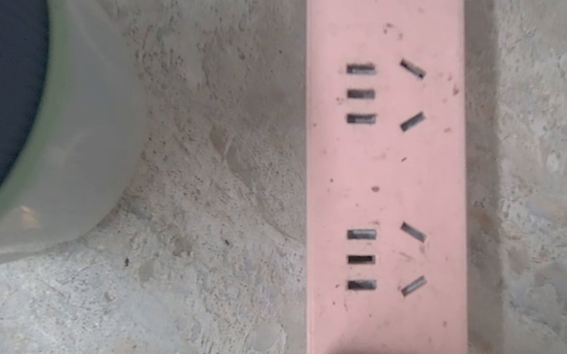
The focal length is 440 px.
From the camera, how far is the surface at (189, 137)? Answer: 0.154m
Is it the surface at (287, 209) or the surface at (373, 231) that's farther from the camera? Answer: the surface at (287, 209)
In this picture, how far from the camera is the strip seen at (385, 169)? Answer: 0.119m
Looking at this photo, what's the depth of the surface at (327, 243)? Answer: 0.119m
What's the depth to the surface at (451, 103)? Answer: 0.119m
How far from the surface at (189, 137) is the strip seen at (385, 169)? Answer: 0.069m
How far from the camera would you say the surface at (406, 235) is? Answer: 0.116m
